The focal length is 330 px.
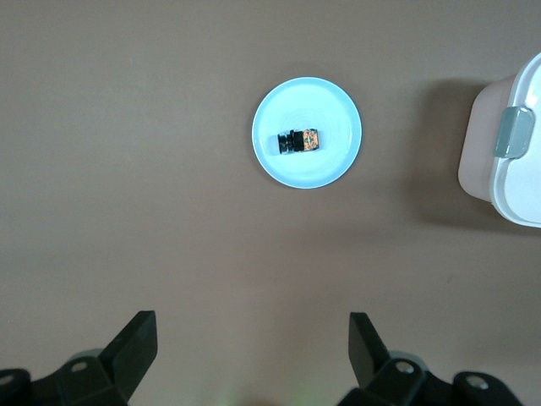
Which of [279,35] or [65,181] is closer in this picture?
[279,35]

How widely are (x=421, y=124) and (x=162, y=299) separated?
0.58 m

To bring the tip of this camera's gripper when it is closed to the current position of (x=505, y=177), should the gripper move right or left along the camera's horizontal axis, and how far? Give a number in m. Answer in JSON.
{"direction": "right", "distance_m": 0.319}

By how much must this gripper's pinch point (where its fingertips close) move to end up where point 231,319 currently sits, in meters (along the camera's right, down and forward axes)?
(-0.072, 0.157, 0.473)

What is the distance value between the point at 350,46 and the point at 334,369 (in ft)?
1.99

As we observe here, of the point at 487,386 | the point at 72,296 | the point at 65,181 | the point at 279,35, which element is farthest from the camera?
the point at 72,296

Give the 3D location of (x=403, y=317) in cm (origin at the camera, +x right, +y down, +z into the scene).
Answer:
(25.4, 21.7, 63.6)

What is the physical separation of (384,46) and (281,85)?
7.39 inches

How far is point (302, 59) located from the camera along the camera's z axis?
0.55 meters

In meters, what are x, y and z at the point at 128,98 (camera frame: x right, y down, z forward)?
(-0.250, -0.187, 0.565)

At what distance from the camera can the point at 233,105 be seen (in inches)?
22.31

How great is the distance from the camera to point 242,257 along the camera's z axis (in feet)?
2.02

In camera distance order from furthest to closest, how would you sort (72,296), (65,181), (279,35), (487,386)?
(72,296)
(65,181)
(279,35)
(487,386)

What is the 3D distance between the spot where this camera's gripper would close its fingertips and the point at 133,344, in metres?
0.06

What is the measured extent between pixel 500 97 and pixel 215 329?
61.9 cm

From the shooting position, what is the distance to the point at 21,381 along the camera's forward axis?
9.5 cm

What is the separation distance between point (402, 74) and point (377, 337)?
21.29 inches

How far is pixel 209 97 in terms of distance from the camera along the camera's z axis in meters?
0.56

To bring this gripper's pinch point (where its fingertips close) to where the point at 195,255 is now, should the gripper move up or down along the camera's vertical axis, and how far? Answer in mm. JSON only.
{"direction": "down", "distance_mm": 29}

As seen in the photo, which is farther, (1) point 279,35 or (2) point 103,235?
(2) point 103,235

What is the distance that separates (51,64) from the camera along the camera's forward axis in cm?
55.5

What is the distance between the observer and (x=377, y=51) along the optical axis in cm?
55.0

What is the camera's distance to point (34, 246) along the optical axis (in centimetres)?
61.2

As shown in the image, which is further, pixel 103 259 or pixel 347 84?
pixel 103 259

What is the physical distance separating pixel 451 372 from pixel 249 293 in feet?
1.45

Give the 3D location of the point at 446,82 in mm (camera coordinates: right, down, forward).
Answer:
(298, -213, 559)

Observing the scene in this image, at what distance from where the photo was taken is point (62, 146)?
57.9cm
